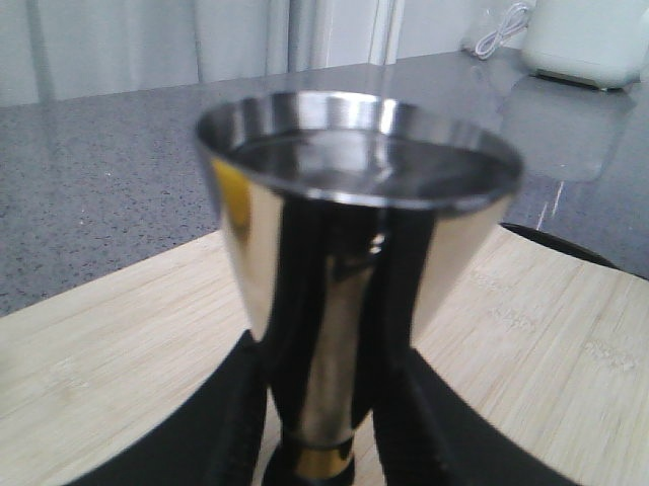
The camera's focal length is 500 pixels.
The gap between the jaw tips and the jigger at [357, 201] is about 3 inches.
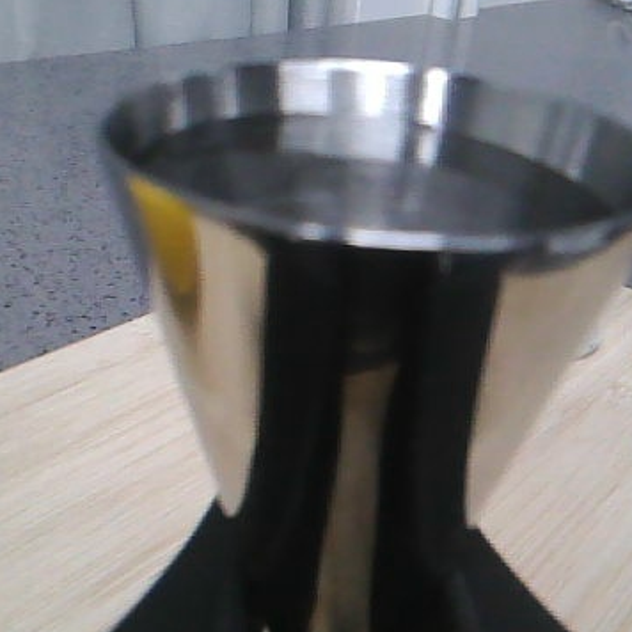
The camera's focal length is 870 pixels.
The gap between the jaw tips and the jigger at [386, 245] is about 3 inches.
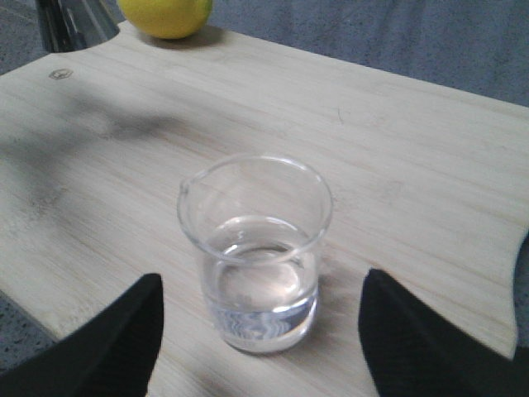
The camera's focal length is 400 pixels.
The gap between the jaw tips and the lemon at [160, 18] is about 11 inches.
